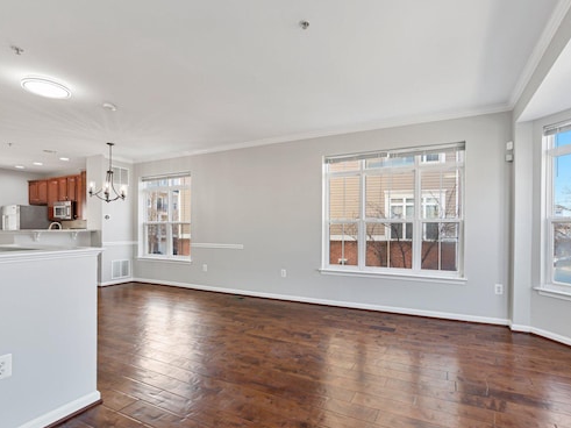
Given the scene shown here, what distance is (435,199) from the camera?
12.6 feet

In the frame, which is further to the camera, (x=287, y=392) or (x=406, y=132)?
(x=406, y=132)

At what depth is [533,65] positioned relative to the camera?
7.72 feet

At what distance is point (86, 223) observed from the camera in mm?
6776

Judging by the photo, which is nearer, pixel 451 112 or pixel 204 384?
pixel 204 384

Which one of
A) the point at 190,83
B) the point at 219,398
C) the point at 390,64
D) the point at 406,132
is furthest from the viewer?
the point at 406,132

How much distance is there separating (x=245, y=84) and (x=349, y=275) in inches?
112

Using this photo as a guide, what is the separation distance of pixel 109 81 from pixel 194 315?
2.89 meters

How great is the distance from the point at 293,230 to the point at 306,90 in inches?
89.2

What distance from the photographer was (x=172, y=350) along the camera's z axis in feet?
9.85

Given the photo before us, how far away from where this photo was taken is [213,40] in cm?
229

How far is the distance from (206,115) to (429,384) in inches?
147

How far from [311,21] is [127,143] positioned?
4.40m

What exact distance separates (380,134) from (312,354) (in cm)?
295

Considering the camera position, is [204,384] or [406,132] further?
[406,132]

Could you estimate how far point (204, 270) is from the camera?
5749 millimetres

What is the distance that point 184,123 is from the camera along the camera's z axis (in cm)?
429

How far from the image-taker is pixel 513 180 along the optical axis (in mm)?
3228

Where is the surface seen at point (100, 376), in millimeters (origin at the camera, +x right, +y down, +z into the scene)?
(-1457, 1292, 2540)

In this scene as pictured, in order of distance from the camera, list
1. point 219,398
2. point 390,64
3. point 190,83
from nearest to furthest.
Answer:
point 219,398, point 390,64, point 190,83

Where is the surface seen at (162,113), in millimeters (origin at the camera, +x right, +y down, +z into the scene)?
(-1520, -1261, 3893)

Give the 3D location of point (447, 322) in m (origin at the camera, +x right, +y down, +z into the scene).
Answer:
(2.00, 1.34, 3.56)

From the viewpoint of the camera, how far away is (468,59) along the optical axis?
7.87 ft
